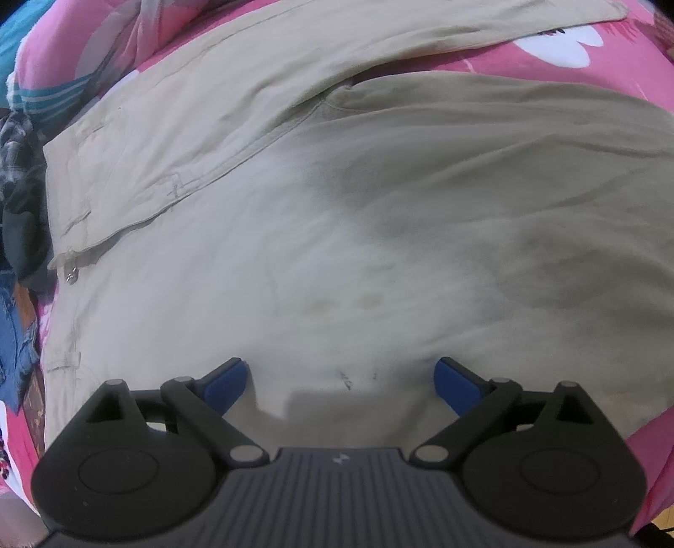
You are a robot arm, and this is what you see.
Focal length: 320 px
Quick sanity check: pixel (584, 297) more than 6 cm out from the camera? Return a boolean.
True
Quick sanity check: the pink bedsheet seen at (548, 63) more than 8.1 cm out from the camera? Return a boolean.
True
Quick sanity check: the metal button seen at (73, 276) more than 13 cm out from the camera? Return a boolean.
True
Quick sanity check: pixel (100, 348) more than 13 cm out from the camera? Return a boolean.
True
